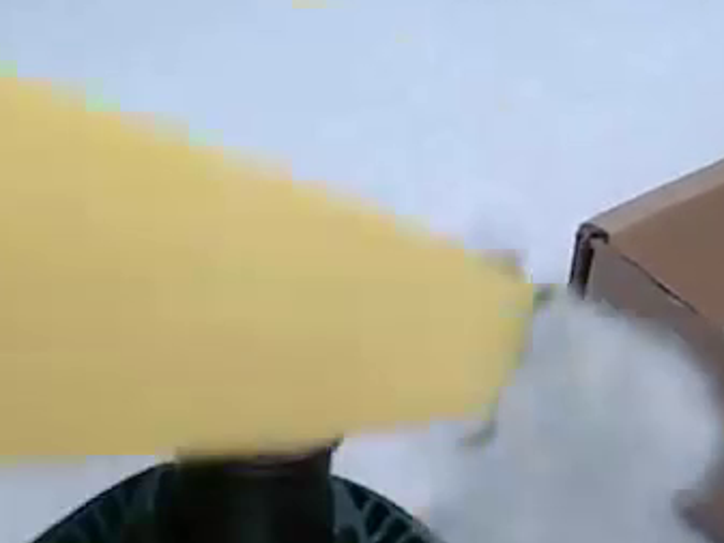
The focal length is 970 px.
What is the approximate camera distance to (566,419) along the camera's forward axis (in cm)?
20.8

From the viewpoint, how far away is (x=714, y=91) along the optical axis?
32.2 centimetres

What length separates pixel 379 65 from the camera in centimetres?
34.5

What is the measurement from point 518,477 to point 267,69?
19.5 cm

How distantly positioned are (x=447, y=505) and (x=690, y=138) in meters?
0.158

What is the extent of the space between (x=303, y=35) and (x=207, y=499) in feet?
0.911

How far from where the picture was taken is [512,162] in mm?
294

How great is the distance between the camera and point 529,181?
0.936 ft

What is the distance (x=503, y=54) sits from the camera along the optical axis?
1.140 ft

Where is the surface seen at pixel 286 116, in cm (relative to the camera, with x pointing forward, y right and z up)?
(32.0, -2.5, 5.0)

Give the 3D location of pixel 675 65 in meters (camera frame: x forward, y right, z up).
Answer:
(0.337, 0.102, 0.067)

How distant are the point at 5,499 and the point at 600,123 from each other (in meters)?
0.208

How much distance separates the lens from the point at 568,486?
19.9cm

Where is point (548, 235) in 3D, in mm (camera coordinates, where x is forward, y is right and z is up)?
(265, 49, 9)

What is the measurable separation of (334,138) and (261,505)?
206 mm

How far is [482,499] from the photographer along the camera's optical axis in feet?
0.646

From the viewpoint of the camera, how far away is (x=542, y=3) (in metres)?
0.378

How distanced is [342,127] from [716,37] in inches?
5.34
